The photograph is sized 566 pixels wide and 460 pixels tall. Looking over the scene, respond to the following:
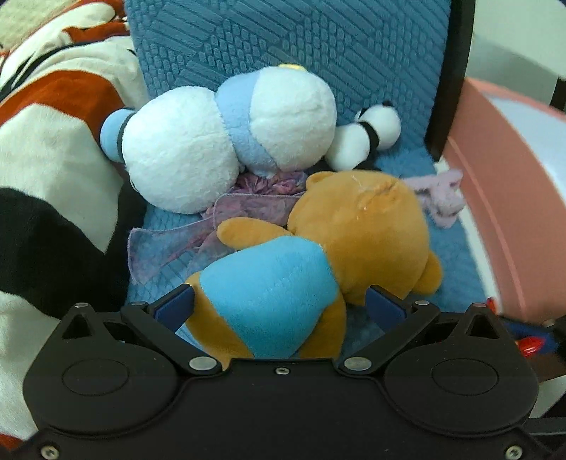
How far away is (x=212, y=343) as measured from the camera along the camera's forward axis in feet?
0.44

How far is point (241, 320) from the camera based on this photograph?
0.13 metres

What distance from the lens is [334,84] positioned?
28.4 cm

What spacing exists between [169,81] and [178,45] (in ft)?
0.16

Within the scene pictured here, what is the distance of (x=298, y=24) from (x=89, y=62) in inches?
11.77

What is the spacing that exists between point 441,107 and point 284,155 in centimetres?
21.7

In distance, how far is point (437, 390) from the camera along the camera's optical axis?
1.65 inches

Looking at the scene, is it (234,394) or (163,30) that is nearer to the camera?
(234,394)

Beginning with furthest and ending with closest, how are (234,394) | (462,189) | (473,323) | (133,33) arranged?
(462,189) > (133,33) > (473,323) > (234,394)

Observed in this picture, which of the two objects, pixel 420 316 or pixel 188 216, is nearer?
pixel 420 316

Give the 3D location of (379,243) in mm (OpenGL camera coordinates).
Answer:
(59, -14, -150)

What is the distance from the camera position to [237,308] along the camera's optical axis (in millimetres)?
132

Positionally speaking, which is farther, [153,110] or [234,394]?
[153,110]

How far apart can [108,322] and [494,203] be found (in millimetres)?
326

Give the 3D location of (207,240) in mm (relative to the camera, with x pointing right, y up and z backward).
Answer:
(-71, -18, -238)

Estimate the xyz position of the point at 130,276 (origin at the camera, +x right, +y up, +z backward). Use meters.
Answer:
(-0.168, -0.061, -0.246)

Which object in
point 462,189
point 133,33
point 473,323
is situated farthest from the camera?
point 462,189

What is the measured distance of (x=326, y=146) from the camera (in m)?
0.26

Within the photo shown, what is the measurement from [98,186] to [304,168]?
0.23 metres

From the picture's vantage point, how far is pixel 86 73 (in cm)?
23.0

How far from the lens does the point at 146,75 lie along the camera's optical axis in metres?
0.25

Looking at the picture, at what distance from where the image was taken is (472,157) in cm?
24.3

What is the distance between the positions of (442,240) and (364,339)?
13.6 centimetres
